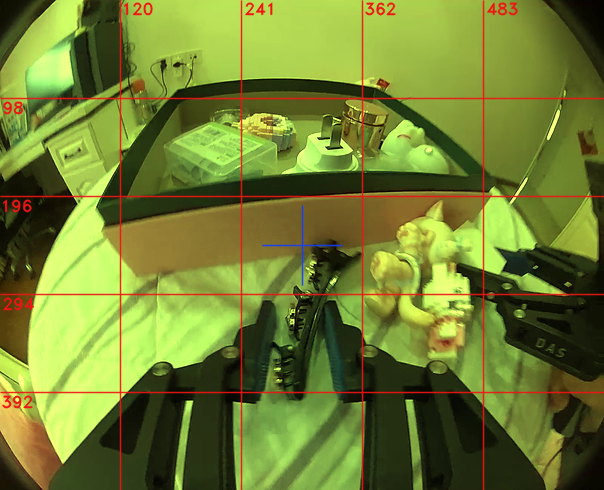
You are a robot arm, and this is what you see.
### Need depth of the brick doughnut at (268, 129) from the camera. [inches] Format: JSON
{"value_in": 7.6}

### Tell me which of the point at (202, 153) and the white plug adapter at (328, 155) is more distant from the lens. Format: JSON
{"value": "point at (202, 153)"}

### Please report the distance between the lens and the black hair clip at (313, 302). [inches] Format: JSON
{"value_in": 4.6}

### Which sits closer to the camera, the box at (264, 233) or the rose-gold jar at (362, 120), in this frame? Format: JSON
{"value": "box"}

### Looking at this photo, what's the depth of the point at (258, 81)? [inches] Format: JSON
{"value_in": 9.4}

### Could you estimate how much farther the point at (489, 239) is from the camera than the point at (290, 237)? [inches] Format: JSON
{"value_in": 1.6}

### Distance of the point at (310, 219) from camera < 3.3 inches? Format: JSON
{"value": false}

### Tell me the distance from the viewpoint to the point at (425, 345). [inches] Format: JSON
{"value_in": 4.4}

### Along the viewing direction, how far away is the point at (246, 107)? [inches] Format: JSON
{"value_in": 10.2}

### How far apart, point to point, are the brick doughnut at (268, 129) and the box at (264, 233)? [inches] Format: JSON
{"value_in": 4.9}

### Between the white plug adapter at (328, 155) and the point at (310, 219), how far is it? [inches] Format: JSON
{"value_in": 1.5}

